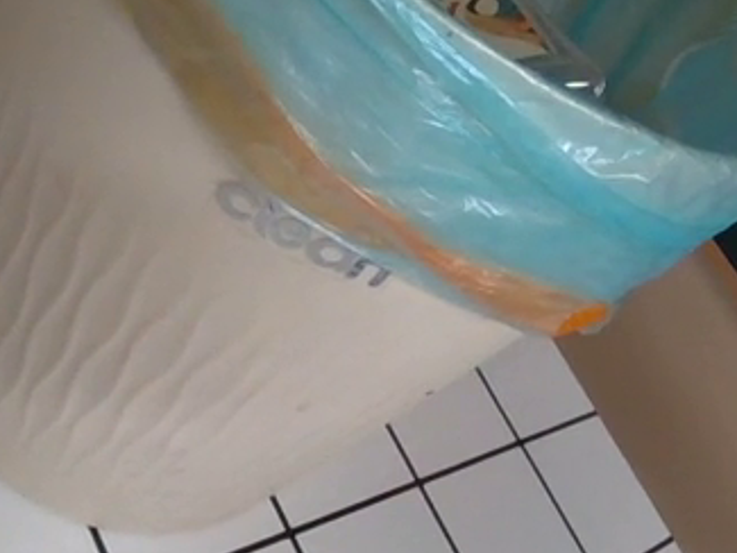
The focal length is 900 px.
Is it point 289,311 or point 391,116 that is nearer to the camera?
point 391,116

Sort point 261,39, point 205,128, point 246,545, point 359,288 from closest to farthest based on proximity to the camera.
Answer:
1. point 261,39
2. point 205,128
3. point 359,288
4. point 246,545

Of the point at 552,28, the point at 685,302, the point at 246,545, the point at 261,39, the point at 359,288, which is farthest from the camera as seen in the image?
the point at 685,302

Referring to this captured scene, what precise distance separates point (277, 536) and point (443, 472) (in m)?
0.13

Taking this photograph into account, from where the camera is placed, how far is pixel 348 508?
47.9cm

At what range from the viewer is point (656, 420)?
69.5cm

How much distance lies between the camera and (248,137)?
8.12 inches

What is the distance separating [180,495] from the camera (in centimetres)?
36.2

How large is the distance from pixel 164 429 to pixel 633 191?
0.18 m

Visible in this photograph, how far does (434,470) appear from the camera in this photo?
21.01 inches

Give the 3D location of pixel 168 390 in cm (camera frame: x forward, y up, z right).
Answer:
(29.2, -3.8, -6.7)

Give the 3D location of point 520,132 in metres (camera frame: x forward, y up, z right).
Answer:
(0.194, 0.029, 0.031)

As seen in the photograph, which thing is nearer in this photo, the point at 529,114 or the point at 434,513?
the point at 529,114

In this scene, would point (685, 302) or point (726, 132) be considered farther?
point (685, 302)

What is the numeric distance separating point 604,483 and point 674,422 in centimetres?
10.3

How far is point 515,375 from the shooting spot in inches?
24.82

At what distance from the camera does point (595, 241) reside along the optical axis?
22.2 centimetres

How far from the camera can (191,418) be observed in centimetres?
30.3

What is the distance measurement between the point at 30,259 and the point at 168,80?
0.331 ft

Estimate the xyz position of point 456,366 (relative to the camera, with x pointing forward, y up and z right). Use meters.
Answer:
(0.297, -0.030, 0.028)

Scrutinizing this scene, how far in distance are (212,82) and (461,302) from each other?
87mm

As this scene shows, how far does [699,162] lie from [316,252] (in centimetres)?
9.1

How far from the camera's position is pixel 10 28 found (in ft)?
0.80
